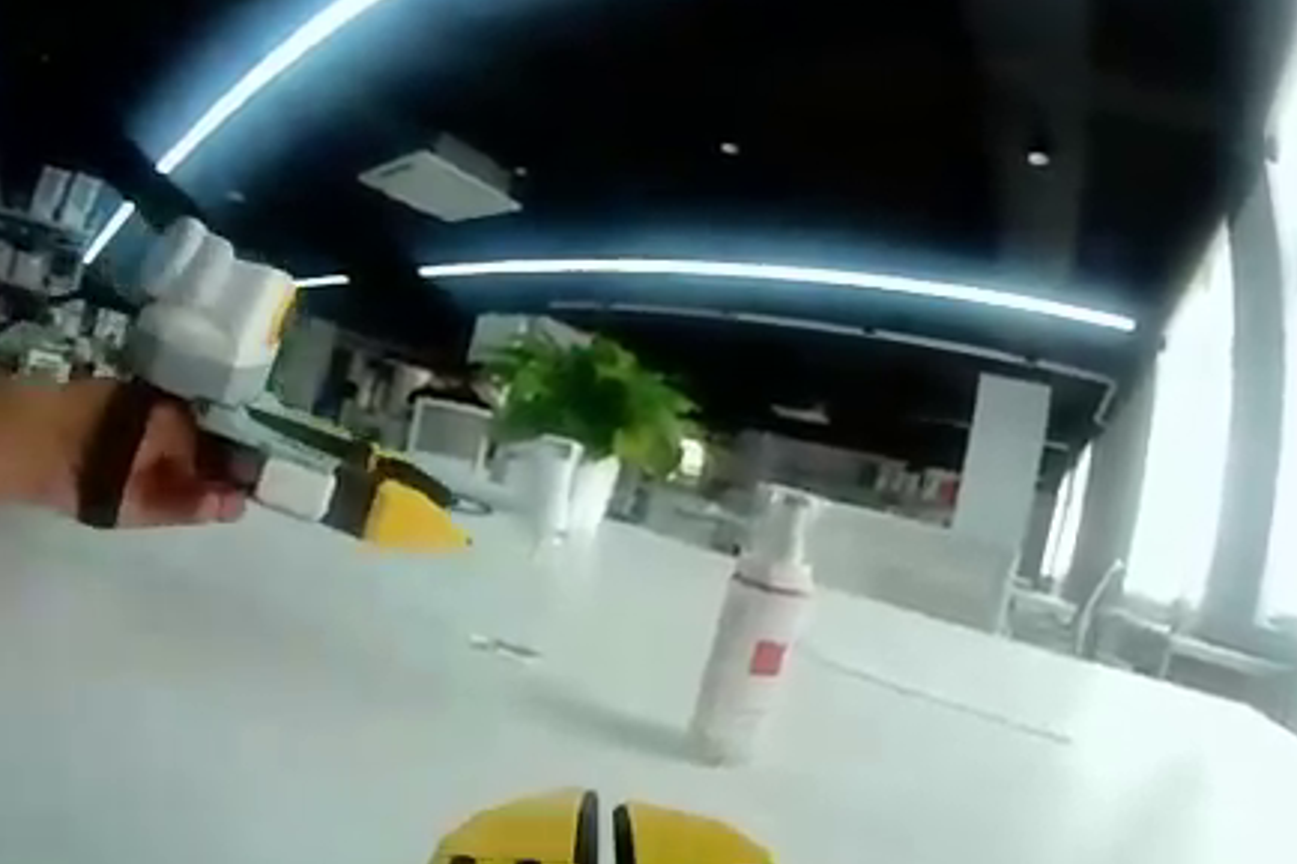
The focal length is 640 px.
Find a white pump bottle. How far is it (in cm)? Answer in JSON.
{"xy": [748, 632], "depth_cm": 26.2}
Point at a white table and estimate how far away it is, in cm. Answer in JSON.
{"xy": [177, 805], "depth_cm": 12.9}
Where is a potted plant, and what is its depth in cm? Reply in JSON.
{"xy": [590, 402], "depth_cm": 94.8}
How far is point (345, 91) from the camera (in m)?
2.872
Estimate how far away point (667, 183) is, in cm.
338.0
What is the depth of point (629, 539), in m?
1.139
